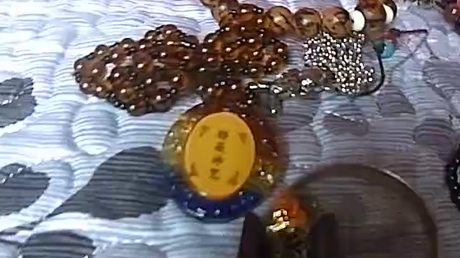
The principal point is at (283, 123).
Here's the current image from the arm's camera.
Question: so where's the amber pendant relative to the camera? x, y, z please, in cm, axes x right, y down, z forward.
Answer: (-1.7, 1.4, 13.5)

